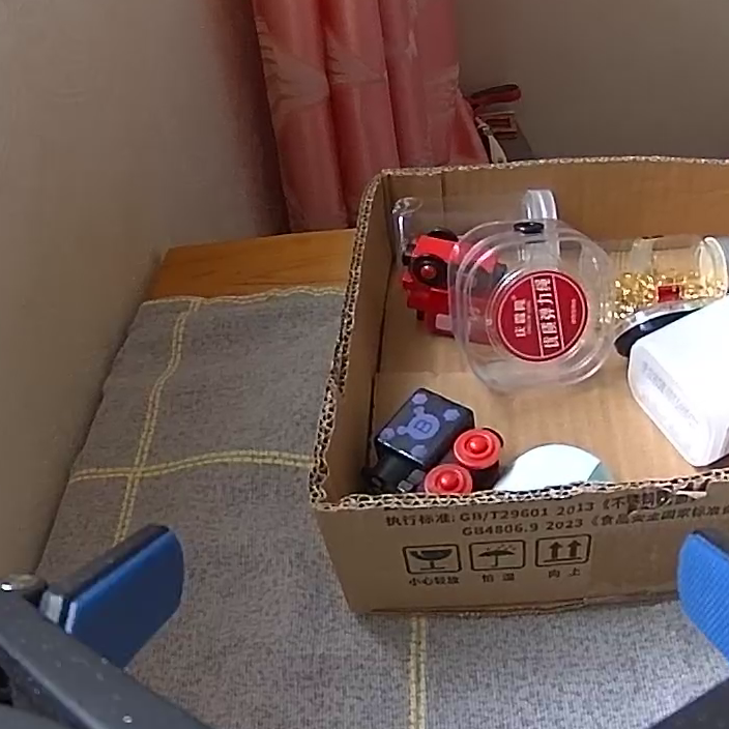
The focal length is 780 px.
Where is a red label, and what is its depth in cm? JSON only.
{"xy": [541, 313], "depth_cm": 35.4}
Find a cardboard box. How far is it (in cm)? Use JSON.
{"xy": [592, 542], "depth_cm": 27.5}
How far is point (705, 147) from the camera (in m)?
1.512
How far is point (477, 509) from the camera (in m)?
0.261
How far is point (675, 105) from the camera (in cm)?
145.3
